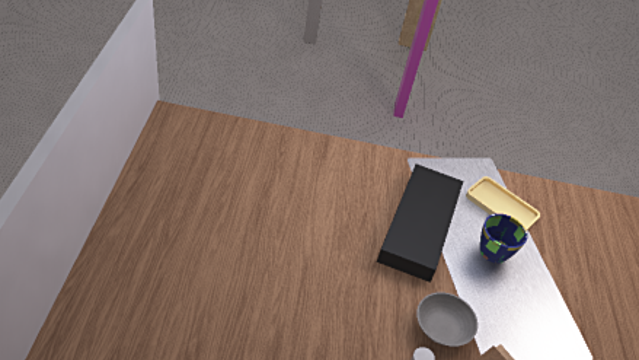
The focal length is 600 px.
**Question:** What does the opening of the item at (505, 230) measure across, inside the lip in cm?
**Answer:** 7.7 centimetres

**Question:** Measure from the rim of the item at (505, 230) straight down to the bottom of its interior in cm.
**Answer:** 5.5 centimetres

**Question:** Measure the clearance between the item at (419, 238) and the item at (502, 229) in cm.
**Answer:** 5.9 centimetres

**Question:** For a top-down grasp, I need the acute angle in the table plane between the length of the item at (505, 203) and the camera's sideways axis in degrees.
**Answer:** 44 deg

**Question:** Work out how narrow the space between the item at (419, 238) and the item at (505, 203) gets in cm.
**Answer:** 1.7 centimetres

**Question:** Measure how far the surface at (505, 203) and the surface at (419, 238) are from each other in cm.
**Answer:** 26.0 centimetres

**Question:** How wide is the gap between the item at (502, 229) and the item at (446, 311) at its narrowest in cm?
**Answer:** 12.8 centimetres

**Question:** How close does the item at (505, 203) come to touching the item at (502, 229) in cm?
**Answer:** 4.5 centimetres

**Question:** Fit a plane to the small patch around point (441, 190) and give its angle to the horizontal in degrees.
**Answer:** 0 deg

